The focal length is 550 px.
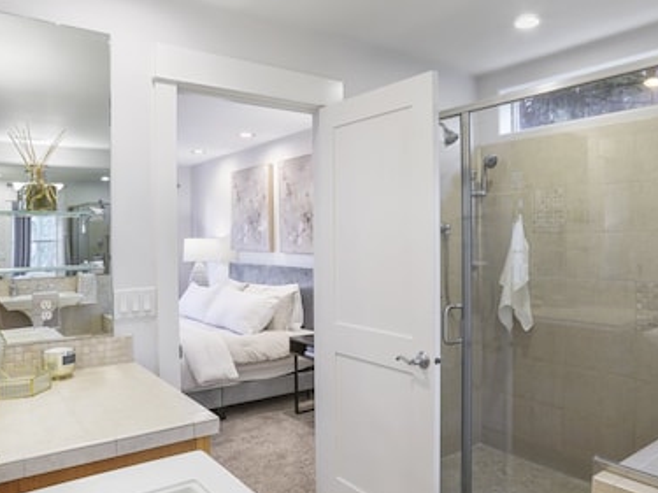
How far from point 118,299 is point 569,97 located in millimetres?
2049

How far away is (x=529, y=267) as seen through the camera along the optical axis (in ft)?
9.41

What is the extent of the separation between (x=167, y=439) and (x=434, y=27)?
222 cm

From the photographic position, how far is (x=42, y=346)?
213 centimetres

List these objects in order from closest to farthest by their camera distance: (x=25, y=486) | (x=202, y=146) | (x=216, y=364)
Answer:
(x=25, y=486), (x=216, y=364), (x=202, y=146)

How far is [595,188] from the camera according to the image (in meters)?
2.71

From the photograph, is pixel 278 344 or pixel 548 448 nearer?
pixel 548 448

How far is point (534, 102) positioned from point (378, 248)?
3.04 feet

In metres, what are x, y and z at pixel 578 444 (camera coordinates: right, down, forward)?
(1.33, 1.06, 2.90)

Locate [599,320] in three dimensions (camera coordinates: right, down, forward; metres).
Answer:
(1.41, 0.38, 2.80)

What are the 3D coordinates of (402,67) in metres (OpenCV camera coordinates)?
(0.43, -1.03, 3.12)

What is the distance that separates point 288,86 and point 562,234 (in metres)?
1.58

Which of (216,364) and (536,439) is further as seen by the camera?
(216,364)

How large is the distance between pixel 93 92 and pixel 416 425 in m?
1.85

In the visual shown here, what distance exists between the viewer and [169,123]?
2344 millimetres

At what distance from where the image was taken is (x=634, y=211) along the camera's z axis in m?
2.55

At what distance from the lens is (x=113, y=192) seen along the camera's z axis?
2228 millimetres

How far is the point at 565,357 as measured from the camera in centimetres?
295

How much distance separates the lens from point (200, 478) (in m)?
1.25

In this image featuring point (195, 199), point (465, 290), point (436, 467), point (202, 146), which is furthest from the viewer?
point (195, 199)

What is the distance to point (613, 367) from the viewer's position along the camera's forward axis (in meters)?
2.78

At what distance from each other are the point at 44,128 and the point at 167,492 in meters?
1.50
